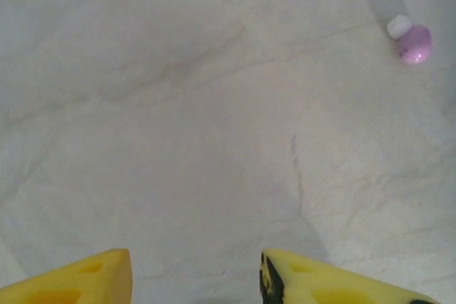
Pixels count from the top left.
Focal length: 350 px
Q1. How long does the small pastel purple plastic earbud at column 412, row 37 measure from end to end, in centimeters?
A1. approximately 2.9 centimeters

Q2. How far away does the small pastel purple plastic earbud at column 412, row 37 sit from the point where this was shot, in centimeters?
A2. approximately 19.6 centimeters

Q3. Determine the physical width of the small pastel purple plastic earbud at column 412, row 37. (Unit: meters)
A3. approximately 0.019 meters

